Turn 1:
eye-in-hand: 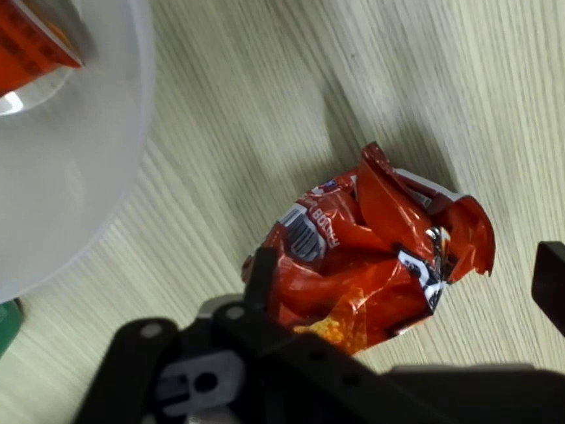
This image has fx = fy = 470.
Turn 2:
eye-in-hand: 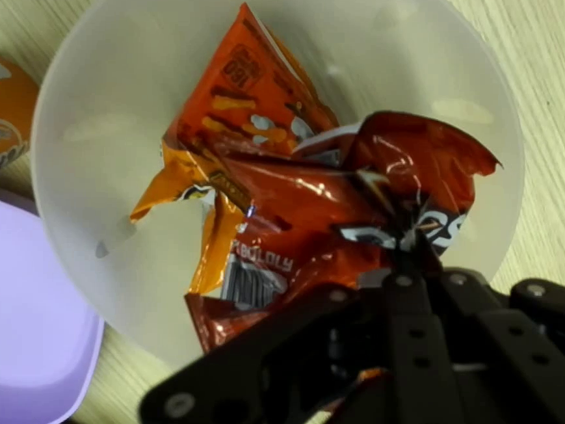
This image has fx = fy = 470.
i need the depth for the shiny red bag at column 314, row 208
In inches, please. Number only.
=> 6
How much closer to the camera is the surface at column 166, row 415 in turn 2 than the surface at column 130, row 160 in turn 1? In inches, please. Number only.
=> 3
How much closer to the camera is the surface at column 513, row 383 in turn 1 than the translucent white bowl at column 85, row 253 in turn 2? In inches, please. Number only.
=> 5
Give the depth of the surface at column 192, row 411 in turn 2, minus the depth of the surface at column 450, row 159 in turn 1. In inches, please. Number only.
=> -7
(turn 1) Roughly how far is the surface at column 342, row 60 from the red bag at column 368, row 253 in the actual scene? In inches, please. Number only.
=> 4
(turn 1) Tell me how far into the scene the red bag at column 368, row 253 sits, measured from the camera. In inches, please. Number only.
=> 9
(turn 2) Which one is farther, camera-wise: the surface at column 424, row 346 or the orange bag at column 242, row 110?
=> orange bag at column 242, row 110
